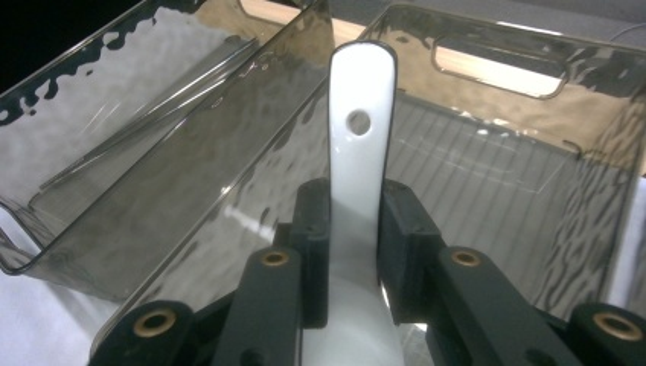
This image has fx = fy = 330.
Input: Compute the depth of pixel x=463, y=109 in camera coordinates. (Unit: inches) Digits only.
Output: 10.2
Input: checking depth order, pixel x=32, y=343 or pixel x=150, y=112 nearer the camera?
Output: pixel x=32, y=343
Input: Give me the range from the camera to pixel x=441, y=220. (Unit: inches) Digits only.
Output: 8.5
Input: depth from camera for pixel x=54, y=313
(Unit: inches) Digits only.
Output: 8.7
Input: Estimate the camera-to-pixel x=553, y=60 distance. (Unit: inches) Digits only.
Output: 7.8
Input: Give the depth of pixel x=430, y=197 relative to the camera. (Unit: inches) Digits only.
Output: 8.9
